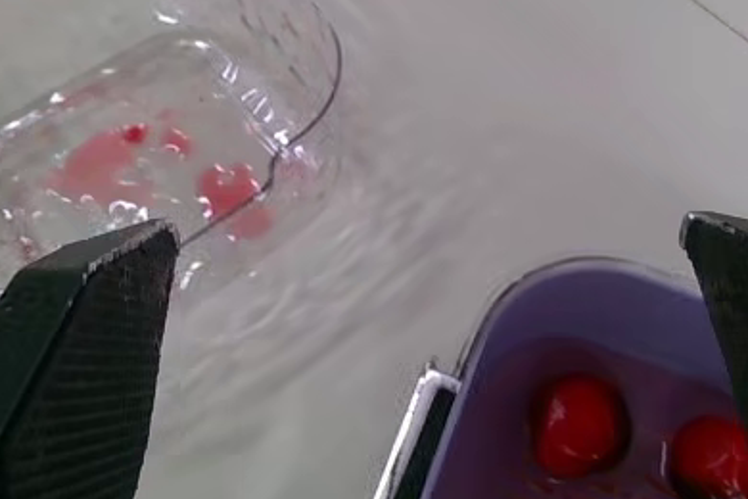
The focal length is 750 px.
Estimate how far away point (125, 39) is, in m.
0.346
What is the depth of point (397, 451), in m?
0.180
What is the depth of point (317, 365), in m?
0.274
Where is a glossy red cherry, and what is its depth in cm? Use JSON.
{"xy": [580, 419], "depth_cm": 23.1}
